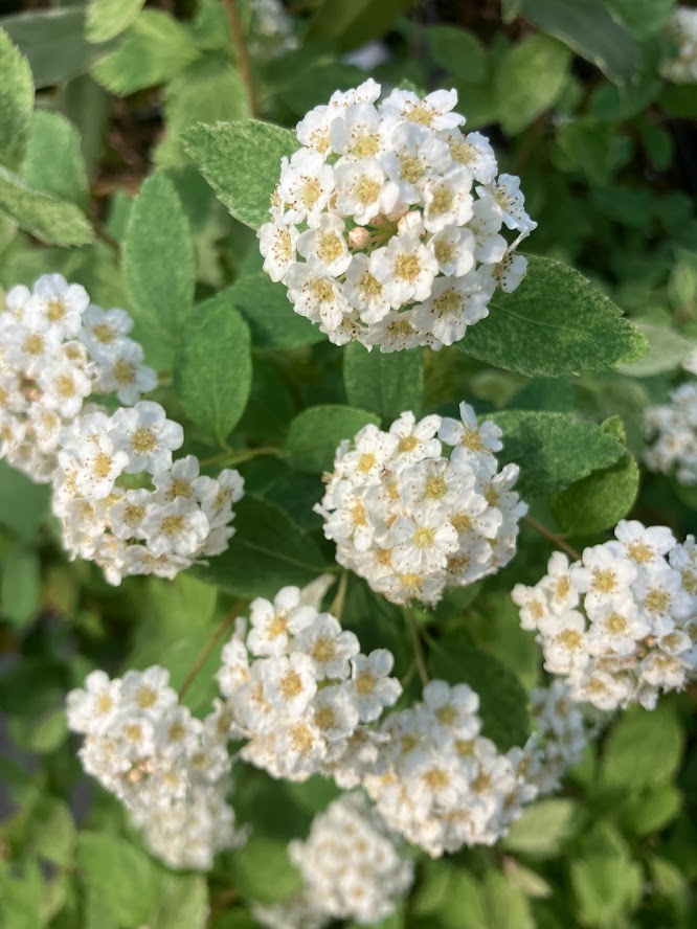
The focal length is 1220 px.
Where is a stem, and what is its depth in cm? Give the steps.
Position in the image: (211, 644)
Edge pixels: (179, 698), (242, 599)
Size in the image = √((242 - 179)² + (698 - 599)²) = 117 px
True size ≈ 2.2 cm
Distance = focal length × true size / size in the image = 1220 × 2.2 / 117 = 22.9 cm
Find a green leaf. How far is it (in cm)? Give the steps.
Position in the image: (159, 268)
Edge pixels: (157, 174), (161, 366)
Size in the image = √((161 - 157)² + (366 - 174)²) = 192 px
True size ≈ 3.5 cm
Distance = focal length × true size / size in the image = 1220 × 3.5 / 192 = 22.2 cm
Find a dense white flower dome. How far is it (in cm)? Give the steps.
Position in the image: (392, 222)
Edge pixels: (336, 92), (449, 343)
Size in the image = √((449 - 336)² + (343 - 92)²) = 275 px
True size ≈ 3.9 cm
Distance = focal length × true size / size in the image = 1220 × 3.9 / 275 = 17.3 cm
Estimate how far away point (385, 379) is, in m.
0.203
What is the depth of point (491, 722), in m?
0.209
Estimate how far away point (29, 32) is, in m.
0.272
